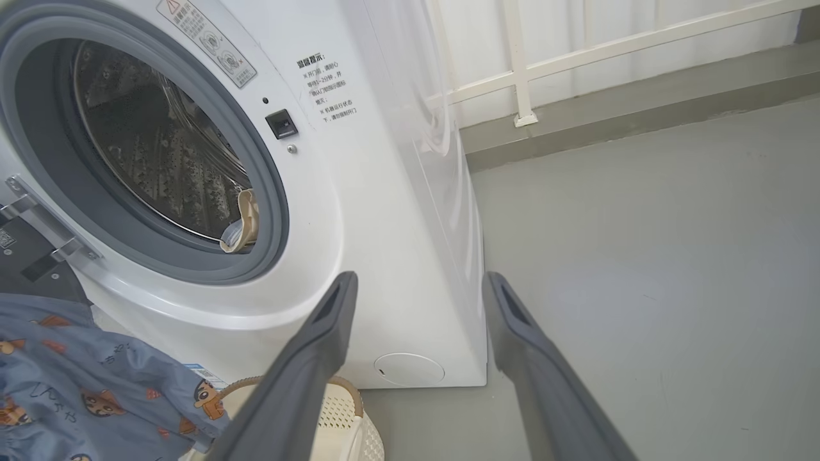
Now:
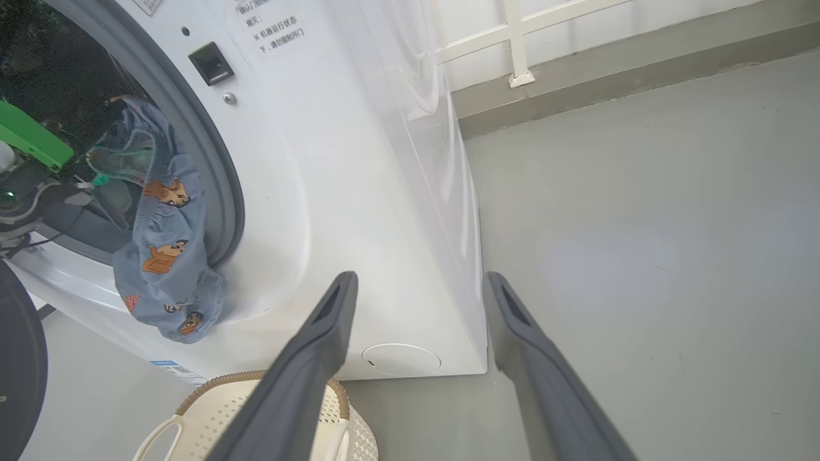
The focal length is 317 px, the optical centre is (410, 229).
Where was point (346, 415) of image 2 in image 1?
[359, 418]
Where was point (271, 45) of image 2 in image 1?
[332, 117]
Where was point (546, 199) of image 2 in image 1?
[546, 230]
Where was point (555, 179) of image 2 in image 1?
[555, 212]
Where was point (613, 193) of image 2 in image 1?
[607, 227]
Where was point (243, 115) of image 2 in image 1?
[301, 161]
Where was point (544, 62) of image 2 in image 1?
[548, 104]
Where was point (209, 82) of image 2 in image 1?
[277, 136]
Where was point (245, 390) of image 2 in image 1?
hidden
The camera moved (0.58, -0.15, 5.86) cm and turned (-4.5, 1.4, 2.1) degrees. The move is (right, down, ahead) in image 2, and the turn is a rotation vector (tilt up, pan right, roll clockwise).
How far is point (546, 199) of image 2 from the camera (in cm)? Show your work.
Same point in image 1: (546, 230)
Lens distortion: small
With the camera's turn undone = (546, 230) rotated by (4.5, -1.4, -2.1) degrees = (537, 200)
Disparity in x = 537 − 546 = -9 px, too small to triangulate
Depth by eye ≈ 59.9 cm
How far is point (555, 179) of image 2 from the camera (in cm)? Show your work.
Same point in image 1: (555, 212)
Lens distortion: small
With the camera's turn undone = (555, 212) rotated by (4.5, -1.4, -2.1) degrees = (546, 182)
Disparity in x = 546 − 555 = -9 px, too small to triangulate
Depth by eye ≈ 62.8 cm
